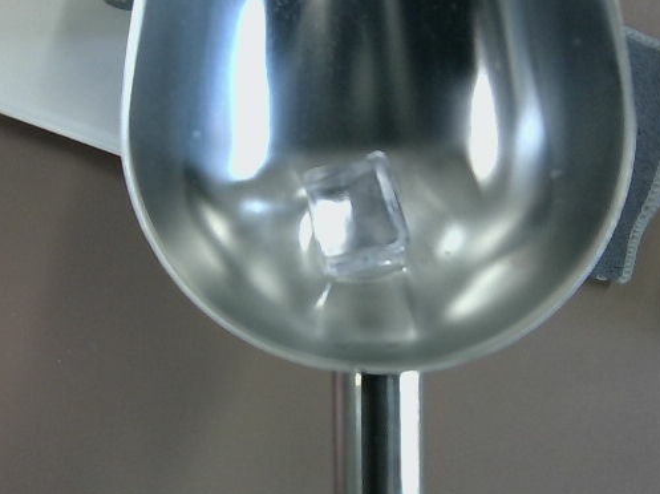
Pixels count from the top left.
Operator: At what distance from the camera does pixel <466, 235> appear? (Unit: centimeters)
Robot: 18.0 centimetres
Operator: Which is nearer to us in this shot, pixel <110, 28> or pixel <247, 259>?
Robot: pixel <247, 259>
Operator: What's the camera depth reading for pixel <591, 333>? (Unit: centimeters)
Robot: 33.5 centimetres
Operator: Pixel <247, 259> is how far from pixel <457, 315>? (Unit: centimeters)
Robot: 5.5 centimetres
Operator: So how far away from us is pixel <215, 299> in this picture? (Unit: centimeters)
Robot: 14.1 centimetres
